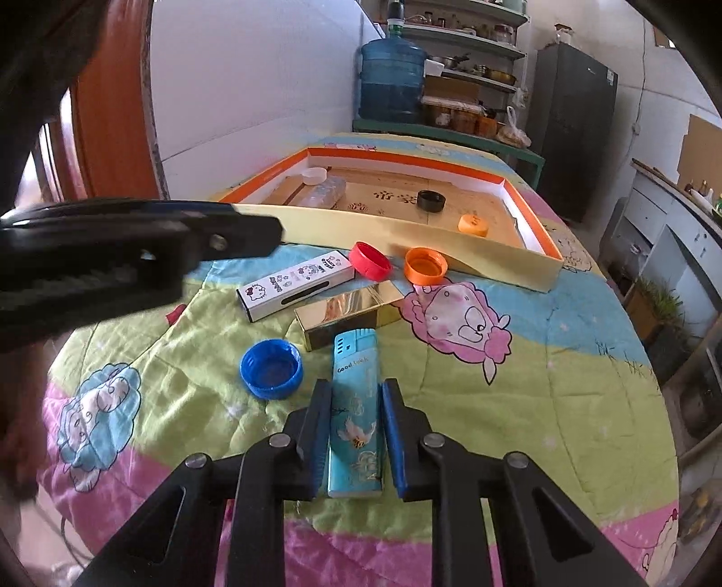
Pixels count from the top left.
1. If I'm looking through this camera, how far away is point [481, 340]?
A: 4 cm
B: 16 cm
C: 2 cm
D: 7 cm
B
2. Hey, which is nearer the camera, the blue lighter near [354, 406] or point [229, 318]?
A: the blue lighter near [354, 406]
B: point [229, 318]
A
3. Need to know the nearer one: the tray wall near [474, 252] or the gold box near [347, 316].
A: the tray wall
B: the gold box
B
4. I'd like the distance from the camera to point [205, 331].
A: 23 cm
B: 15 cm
B
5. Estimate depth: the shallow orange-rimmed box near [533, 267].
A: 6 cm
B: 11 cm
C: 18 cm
C
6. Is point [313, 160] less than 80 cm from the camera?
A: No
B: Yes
B
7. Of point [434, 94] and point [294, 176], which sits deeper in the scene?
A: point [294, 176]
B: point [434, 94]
B
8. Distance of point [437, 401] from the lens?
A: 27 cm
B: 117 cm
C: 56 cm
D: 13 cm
D
